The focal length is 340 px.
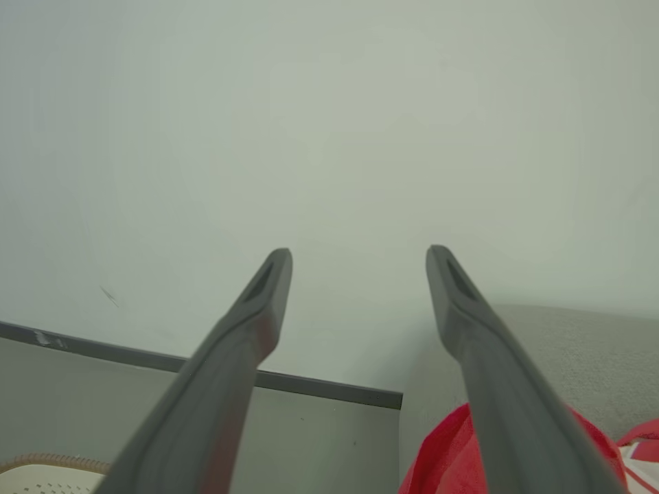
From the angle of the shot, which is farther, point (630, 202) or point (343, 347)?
point (343, 347)

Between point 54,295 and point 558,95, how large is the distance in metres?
0.859

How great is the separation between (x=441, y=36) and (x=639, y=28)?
18.4 centimetres

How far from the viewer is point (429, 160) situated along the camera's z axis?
394mm

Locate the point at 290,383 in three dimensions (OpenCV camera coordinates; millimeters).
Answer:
(-73, 266, 656)

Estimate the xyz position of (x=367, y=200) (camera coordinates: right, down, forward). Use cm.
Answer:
(5.1, -6.1, 43.4)

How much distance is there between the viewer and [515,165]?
0.378 meters

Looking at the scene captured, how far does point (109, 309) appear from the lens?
63.8cm

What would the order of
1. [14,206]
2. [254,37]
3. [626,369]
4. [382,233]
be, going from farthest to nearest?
[14,206]
[382,233]
[254,37]
[626,369]

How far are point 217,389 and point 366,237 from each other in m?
0.406

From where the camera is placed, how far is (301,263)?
0.506m

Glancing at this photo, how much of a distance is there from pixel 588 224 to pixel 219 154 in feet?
1.547

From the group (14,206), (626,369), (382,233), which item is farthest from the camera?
(14,206)

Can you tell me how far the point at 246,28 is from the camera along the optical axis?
360mm

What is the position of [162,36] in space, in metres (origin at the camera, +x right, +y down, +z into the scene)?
(-0.189, -0.240, 0.380)

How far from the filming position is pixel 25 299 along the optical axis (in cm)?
66.6

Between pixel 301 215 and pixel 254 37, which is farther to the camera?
pixel 301 215

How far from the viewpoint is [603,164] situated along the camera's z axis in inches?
14.06

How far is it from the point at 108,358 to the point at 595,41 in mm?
925

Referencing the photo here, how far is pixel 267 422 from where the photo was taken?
2.026 feet

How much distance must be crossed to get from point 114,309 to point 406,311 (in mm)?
530

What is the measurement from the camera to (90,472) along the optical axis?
15.51 inches

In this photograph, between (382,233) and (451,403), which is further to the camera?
(382,233)
